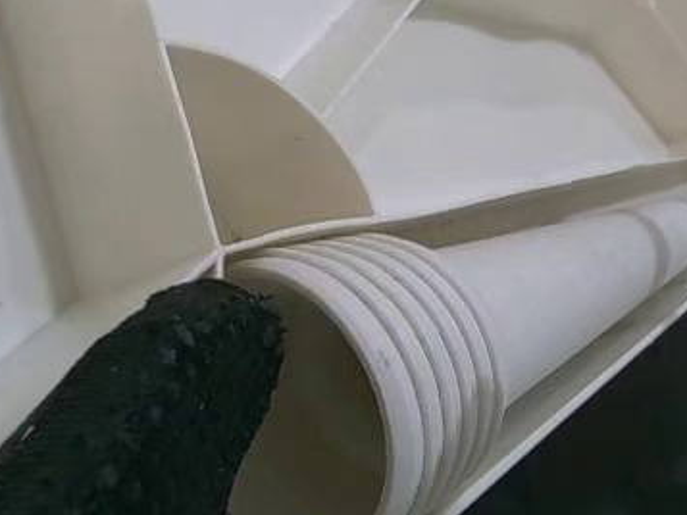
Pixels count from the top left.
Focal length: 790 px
- Figure out whether the spot at pixel <210, 506> or the spot at pixel <607, 118> is nearer the camera.
A) the spot at pixel <210, 506>
B) the spot at pixel <607, 118>
- A
- Figure out whether the spot at pixel <208, 346> or the spot at pixel <274, 112> is nearer the camera.
A) the spot at pixel <208, 346>
B) the spot at pixel <274, 112>
- A
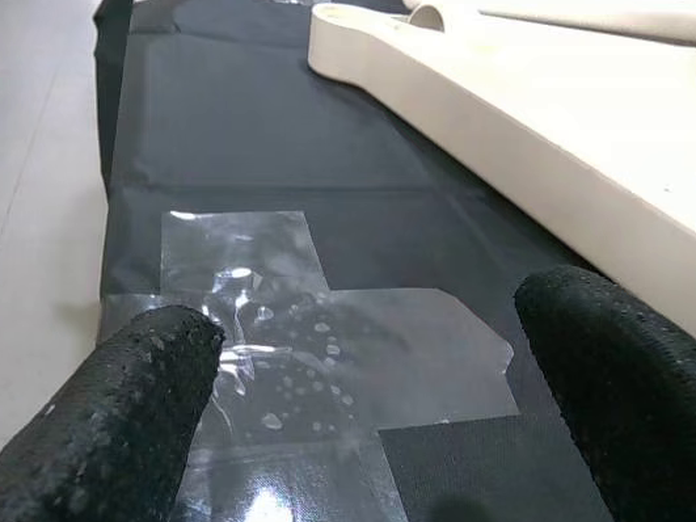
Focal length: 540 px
- Figure out whether the spot at pixel <316, 68> or the spot at pixel <437, 516> is nearer the camera.
A) the spot at pixel <437, 516>
B) the spot at pixel <316, 68>
- A
- Figure out whether the spot at pixel <134, 43> or the spot at pixel <370, 297> is nearer the camera.
A) the spot at pixel <370, 297>
B) the spot at pixel <134, 43>
- A
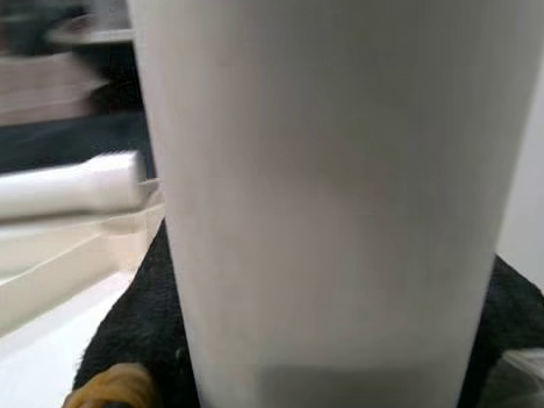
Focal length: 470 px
- Figure out whether the spot at pixel <154, 255> or the spot at pixel <360, 207> is nearer the camera.
A) the spot at pixel <360, 207>
B) the spot at pixel <154, 255>
- A
- Figure out whether the spot at pixel <214, 109> or the spot at pixel <144, 274> is nearer the camera.
A) the spot at pixel <214, 109>
B) the spot at pixel <144, 274>
- A
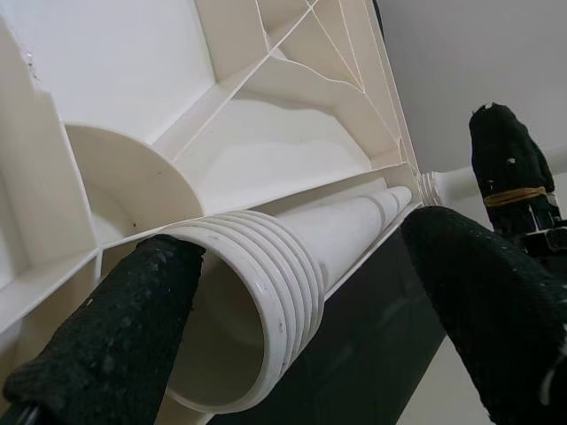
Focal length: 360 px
- Figure out whether the spot at pixel <158, 256> or the spot at pixel <358, 212> is nearer the camera.
A) the spot at pixel <358, 212>
B) the spot at pixel <158, 256>
- B
- Figure out whether the spot at pixel <479, 138> or the spot at pixel <514, 276> is nearer the camera.
A) the spot at pixel <479, 138>
B) the spot at pixel <514, 276>
- B
